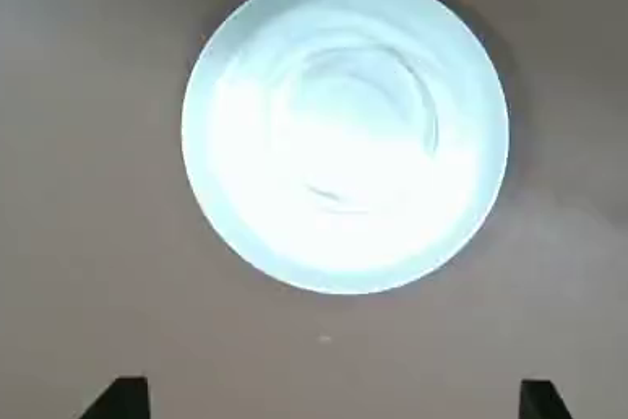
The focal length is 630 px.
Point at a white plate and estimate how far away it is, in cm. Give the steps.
Pixel: (344, 119)
Opposite edges: (182, 132), (507, 132)
Size in pixels = 507 - 182 = 325 px
Real size ≈ 18.7 cm
Distance = focal length × real size / size in pixels = 630 × 18.7 / 325 = 36.2 cm
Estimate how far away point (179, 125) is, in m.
0.375
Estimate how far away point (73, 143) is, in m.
0.380
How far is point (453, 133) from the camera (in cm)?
36.6
